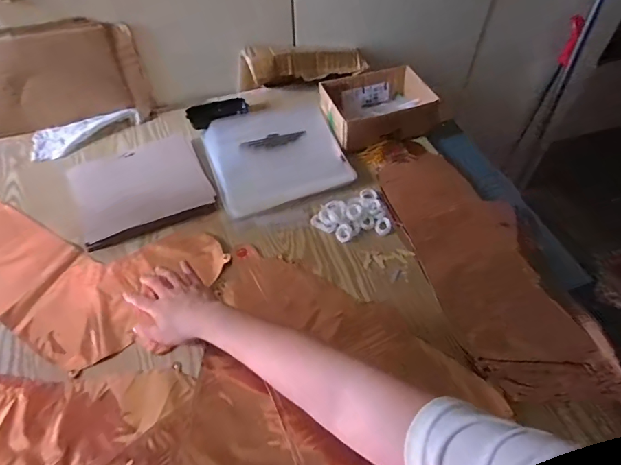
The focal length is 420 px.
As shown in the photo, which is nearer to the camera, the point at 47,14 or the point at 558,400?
the point at 558,400

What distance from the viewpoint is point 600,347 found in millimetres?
567

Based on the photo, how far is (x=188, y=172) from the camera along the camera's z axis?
728 millimetres

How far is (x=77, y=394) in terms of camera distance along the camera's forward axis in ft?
1.75

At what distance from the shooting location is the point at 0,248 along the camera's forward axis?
664 mm

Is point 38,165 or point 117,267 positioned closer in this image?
point 117,267

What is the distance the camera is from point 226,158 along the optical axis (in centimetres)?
74.5

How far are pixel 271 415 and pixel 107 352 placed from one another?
22.8 cm

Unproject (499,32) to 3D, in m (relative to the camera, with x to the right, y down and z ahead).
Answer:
(0.494, -0.522, 1.085)

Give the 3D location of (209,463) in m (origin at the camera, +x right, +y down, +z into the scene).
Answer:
(-0.113, 0.258, 0.479)

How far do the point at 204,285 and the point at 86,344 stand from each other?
0.16m

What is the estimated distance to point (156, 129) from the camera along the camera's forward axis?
0.82m

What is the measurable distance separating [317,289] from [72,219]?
0.41 meters

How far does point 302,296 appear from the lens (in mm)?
608

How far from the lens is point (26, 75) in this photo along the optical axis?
73.6 cm

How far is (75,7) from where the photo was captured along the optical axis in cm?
68.3

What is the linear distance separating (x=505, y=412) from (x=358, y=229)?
12.70 inches

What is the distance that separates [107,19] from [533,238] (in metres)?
0.79

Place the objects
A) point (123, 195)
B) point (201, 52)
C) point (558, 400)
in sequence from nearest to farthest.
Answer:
point (558, 400) < point (123, 195) < point (201, 52)

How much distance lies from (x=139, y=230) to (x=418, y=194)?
1.467ft

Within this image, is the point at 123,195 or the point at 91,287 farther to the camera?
the point at 123,195

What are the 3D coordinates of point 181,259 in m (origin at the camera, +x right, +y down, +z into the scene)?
(-0.193, 0.041, 0.642)

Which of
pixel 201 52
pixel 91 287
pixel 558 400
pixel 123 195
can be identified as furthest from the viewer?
pixel 201 52
